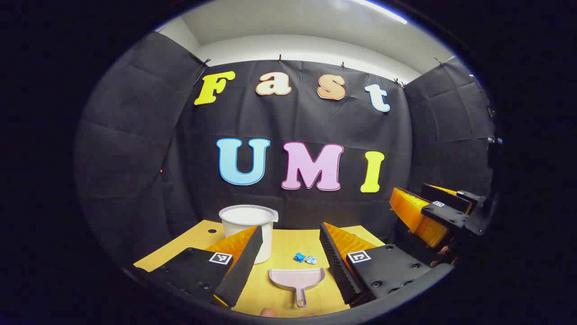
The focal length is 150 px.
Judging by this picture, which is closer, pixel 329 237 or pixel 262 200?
pixel 329 237

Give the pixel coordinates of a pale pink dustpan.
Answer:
(297, 277)

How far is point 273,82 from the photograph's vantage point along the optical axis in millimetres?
644

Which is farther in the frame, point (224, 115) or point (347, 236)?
point (224, 115)

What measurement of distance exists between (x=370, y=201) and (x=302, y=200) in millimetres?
372

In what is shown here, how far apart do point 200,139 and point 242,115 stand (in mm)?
267

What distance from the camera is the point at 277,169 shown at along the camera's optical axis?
66.4 cm

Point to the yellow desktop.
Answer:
(288, 243)

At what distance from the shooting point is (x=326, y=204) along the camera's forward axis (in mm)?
663

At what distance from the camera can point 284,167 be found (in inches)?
26.14

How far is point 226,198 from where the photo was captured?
65.4cm

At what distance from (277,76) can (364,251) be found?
849 millimetres

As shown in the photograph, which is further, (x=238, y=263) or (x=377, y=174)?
(x=377, y=174)

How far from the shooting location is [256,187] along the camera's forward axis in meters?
0.664

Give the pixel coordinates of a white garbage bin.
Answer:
(247, 223)

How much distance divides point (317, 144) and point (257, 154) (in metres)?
0.281

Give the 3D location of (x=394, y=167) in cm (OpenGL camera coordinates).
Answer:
(59.0, -1.2, -64.2)

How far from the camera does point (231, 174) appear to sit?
0.648 meters

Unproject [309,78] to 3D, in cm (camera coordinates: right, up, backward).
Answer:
(11.8, 54.3, -65.6)

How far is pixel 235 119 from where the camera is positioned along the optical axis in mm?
653
